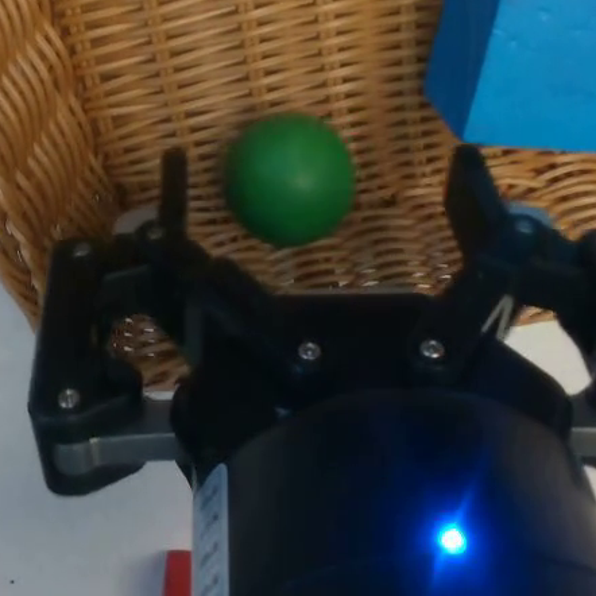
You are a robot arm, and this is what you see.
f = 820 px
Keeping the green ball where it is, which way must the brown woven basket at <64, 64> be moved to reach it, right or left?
Right.

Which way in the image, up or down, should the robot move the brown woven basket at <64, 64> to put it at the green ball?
Down.

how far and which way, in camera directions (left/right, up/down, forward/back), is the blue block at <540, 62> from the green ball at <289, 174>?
6.4 cm to the right, 2.5 cm up, 3.6 cm back.

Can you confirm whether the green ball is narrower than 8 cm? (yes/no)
Yes.

